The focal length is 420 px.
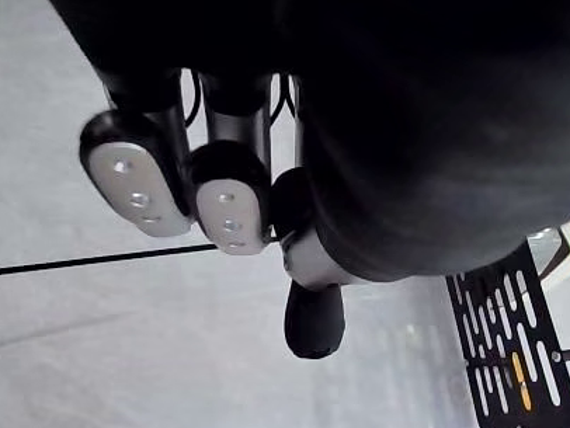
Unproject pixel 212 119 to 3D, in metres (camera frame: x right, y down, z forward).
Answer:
(-0.018, -0.024, 0.115)

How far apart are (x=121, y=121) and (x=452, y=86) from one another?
0.072 m

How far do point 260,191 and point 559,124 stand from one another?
6.7 centimetres

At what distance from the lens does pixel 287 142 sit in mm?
439

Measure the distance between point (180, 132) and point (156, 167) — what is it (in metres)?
0.012

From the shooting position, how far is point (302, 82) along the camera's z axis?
6.6 cm

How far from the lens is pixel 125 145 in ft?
0.319

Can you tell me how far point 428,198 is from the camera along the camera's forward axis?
6.5 cm

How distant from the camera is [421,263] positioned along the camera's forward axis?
0.277ft

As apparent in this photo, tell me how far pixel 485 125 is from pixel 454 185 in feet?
0.035

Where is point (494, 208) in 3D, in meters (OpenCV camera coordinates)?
(0.032, -0.001, 0.064)

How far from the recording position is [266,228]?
0.121 meters

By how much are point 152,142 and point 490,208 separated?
0.072 metres

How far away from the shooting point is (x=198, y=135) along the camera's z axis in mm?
445

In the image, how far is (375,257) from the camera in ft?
0.289

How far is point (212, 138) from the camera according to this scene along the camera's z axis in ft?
0.397

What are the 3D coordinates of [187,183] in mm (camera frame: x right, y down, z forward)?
(-24, -7, 112)
